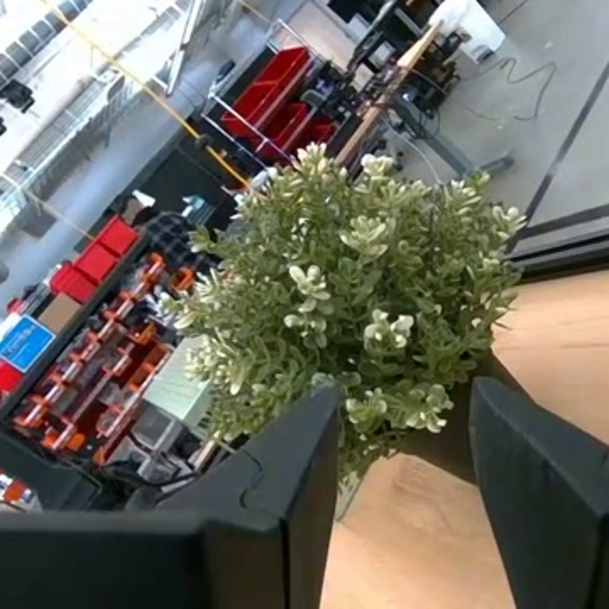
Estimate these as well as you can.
The separation between the fingertips and the potted plant seen at (354, 298) measures 15 centimeters.
